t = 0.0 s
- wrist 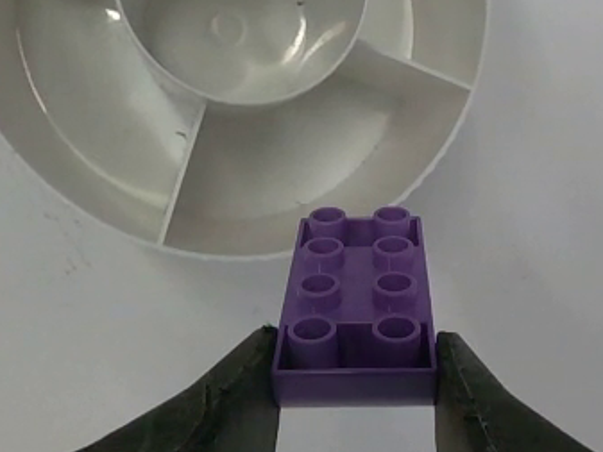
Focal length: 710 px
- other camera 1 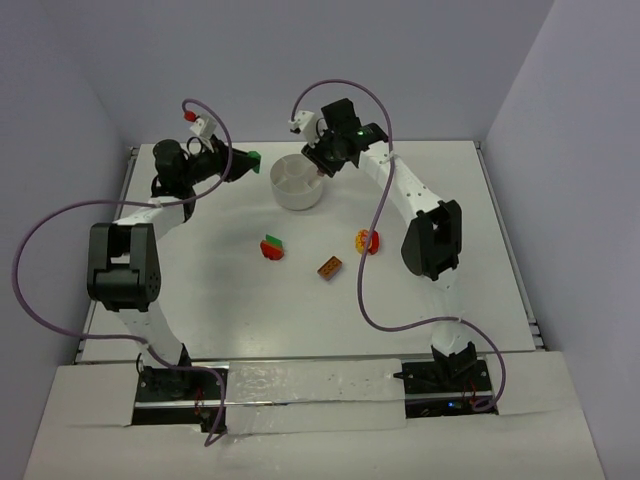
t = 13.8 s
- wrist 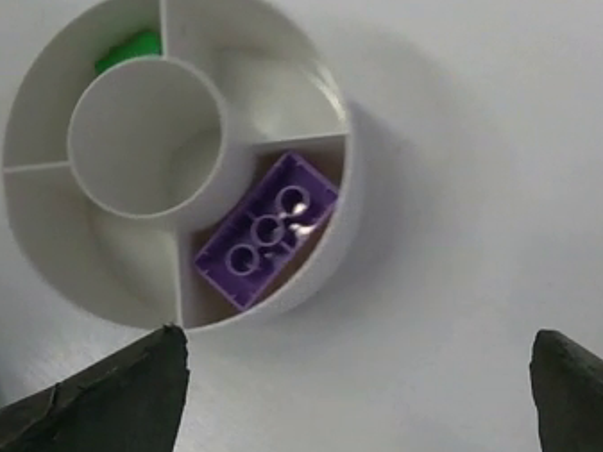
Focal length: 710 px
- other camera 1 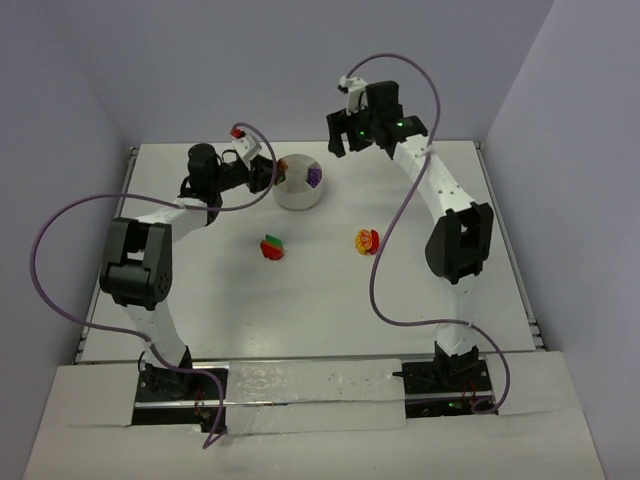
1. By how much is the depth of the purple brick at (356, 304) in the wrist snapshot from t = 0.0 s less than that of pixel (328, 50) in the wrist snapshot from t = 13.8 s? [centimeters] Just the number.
24
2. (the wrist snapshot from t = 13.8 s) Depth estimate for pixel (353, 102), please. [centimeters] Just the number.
38
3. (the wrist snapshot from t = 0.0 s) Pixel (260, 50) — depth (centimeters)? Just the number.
27
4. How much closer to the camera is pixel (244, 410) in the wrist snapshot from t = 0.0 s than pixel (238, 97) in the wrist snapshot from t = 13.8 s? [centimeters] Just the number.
27
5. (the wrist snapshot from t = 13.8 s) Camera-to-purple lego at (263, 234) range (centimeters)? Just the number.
30
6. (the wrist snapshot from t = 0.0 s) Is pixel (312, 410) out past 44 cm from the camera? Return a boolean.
False
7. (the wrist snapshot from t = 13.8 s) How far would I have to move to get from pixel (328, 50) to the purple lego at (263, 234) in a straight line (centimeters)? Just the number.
14
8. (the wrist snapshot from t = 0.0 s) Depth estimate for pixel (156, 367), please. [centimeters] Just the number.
30
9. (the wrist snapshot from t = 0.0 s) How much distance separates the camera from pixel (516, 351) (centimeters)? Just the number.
33
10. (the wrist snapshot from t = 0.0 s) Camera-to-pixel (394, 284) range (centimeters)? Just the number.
15
